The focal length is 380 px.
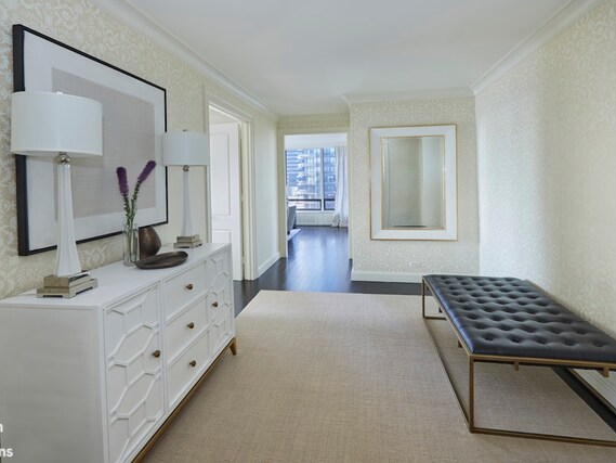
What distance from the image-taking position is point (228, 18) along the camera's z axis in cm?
260

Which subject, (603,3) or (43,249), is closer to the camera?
(43,249)

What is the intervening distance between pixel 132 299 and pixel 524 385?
2346mm

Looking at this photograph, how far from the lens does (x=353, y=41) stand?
9.99ft

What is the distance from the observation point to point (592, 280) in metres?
2.34

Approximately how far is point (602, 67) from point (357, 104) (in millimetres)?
3012

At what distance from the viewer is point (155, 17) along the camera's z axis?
101 inches

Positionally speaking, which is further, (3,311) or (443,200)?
(443,200)

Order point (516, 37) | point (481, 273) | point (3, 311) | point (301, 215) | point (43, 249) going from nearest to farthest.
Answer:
point (3, 311), point (43, 249), point (516, 37), point (481, 273), point (301, 215)

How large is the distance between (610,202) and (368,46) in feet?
6.80

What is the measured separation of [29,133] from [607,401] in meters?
3.11

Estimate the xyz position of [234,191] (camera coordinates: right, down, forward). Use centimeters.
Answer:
(-96, -52, 502)

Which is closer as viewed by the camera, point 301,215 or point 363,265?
point 363,265

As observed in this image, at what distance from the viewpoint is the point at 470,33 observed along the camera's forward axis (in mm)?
2931

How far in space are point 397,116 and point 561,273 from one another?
2.86 meters

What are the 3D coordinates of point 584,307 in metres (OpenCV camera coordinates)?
(1.77, 0.49, 2.43)

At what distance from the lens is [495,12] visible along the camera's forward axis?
2.58 m

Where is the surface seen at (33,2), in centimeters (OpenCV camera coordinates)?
(-125, -104, 175)

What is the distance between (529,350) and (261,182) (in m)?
4.16

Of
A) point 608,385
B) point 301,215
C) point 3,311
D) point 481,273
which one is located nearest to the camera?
point 3,311

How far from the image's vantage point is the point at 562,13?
2.55 metres

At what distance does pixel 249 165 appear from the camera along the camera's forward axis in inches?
196

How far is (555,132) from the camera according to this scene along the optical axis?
8.89 feet
